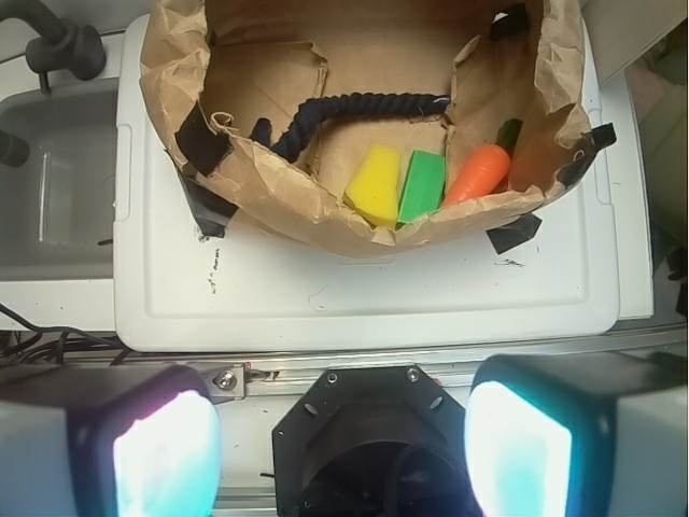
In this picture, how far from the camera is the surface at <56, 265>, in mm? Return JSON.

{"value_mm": 306}

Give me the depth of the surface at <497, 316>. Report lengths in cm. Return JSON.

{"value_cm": 27.9}

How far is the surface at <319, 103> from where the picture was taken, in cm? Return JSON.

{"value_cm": 24.6}

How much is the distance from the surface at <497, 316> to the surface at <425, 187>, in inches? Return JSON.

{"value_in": 4.6}

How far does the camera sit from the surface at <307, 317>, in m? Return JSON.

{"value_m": 0.281}

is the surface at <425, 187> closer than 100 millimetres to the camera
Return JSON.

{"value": false}

